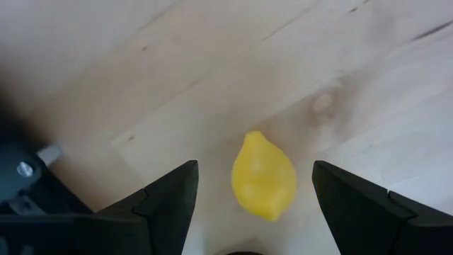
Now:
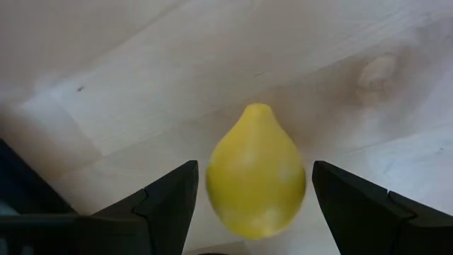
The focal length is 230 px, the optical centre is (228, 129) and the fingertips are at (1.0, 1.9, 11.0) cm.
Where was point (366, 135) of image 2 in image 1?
[326, 141]
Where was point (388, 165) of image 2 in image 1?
[344, 158]
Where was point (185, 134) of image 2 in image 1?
[207, 159]
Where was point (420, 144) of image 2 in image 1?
[358, 143]
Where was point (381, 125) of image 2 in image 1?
[333, 134]
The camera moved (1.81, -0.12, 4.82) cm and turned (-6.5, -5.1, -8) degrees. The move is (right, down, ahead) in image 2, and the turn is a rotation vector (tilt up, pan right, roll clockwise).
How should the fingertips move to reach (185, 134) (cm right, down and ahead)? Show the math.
Same point in image 1: (207, 159)
Lens distortion: small
With the camera's turn undone = (207, 159) rotated by (6.5, 5.1, 8) degrees = (225, 131)
Shift in x = 225 − 185 = 40 px
Pixels from centre = 225 − 228 = -3 px
Depth = (focal length × move right − pixels from centre × move ahead) / shift = (230 × 1.81 − (-3) × 4.82) / 40 = (416.3 − (-14.46)) / 40 = 430.76 / 40 = 10.8 cm
Right of the camera = (x − centre x) × depth / focal length = (185 − 228) × 10.8 / 230 = -2.0 cm
Down from the camera = (y − centre y) × depth / focal length = (134 − 129) × 10.8 / 230 = 0.2 cm
From the fingertips = (right, down, depth) − fingertips = (-2.0, 0.2, 10.8) − (1.0, 1.9, 11.0) = (-3.0, -1.7, -0.2) cm
Would closing now pinch that exact spot? maybe
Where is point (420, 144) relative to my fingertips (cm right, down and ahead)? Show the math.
Same point in image 1: (358, 143)
Lens distortion: small
With the camera's turn undone = (358, 143) rotated by (6.5, 5.1, 8) degrees = (384, 137)
Shift in x = 384 − 420 = -36 px
Pixels from centre = 384 − 228 = 156 px
Depth = (focal length × move right − pixels from centre × move ahead) / shift = (230 × 1.81 − 156 × 4.82) / (-36) = (416.3 − 751.92) / (-36) = -335.62 / (-36) = 9.3 cm
Right of the camera = (x − centre x) × depth / focal length = (420 − 228) × 9.3 / 230 = 7.8 cm
Down from the camera = (y − centre y) × depth / focal length = (144 − 129) × 9.3 / 230 = 0.6 cm
From the fingertips = (right, down, depth) − fingertips = (7.8, 0.6, 9.3) − (1.0, 1.9, 11.0) = (6.8, -1.3, -1.7) cm
Would closing now pinch that exact spot? no
